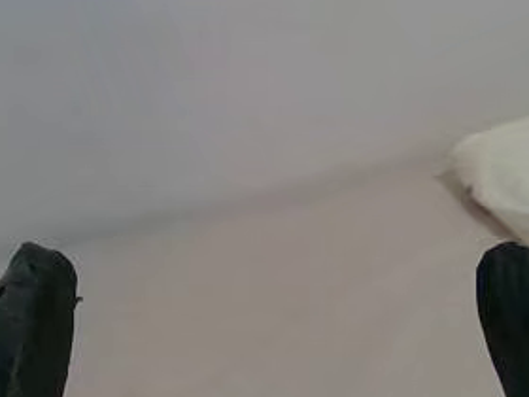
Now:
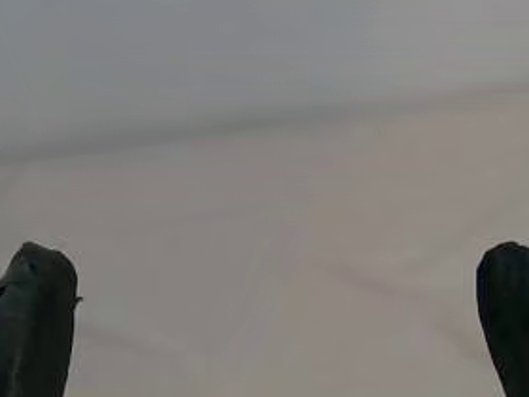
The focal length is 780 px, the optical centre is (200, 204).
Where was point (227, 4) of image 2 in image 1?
[29, 127]
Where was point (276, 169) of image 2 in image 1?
[90, 285]
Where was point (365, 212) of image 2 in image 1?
[169, 327]
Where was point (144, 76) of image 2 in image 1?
out of view
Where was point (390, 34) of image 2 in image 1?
[199, 142]
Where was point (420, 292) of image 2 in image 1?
out of view
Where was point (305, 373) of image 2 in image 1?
out of view
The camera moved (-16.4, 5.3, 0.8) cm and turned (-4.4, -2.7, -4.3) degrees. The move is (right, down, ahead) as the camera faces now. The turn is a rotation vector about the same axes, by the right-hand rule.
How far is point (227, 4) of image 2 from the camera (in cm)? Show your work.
Match in image 1: (29, 127)
Lens distortion: small
With the camera's turn undone = (29, 127) rotated by (4.4, 2.7, 4.3) degrees = (74, 56)
Disparity in x = 74 - 227 = -153 px
Pixels from centre = 74 - 200 = -126 px
Depth = (focal length · move right - pixels from centre · move ahead) / disparity = (780 · (-16.4) - (-126) · 0.8) / (-153) = (-12792 - (-100.8)) / (-153) = -12691.2 / (-153) = 82.9 cm
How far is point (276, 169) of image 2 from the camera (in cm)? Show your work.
Match in image 1: (90, 285)
Lens distortion: small
With the camera's turn undone = (90, 285) rotated by (4.4, 2.7, 4.3) degrees = (124, 218)
Disparity in x = 124 - 276 = -152 px
Pixels from centre = 124 - 200 = -76 px
Depth = (focal length · move right - pixels from centre · move ahead) / disparity = (780 · (-16.4) - (-76) · 0.8) / (-152) = (-12792 - (-60.8)) / (-152) = -12731.2 / (-152) = 83.8 cm
